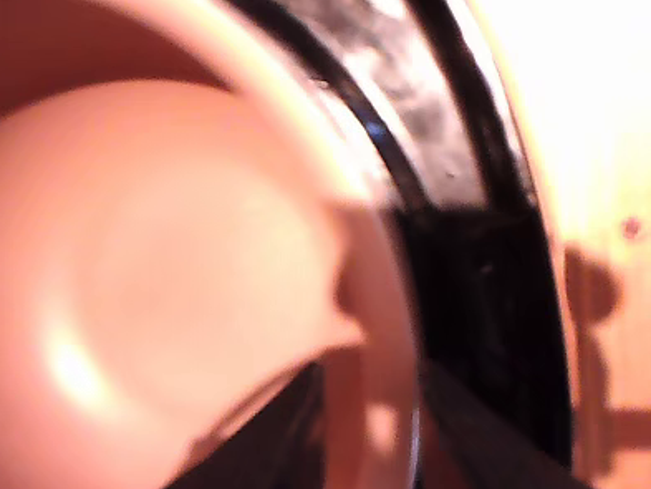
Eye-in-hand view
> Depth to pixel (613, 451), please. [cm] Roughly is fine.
Estimated at 31 cm.
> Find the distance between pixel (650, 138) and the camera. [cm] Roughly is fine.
Somewhere near 29 cm.
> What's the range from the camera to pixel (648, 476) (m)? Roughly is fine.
Roughly 0.31 m.
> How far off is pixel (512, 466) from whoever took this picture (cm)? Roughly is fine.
I'd say 9 cm.
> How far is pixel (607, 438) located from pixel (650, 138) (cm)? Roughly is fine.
About 12 cm apart.
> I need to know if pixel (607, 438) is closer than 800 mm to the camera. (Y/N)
Y
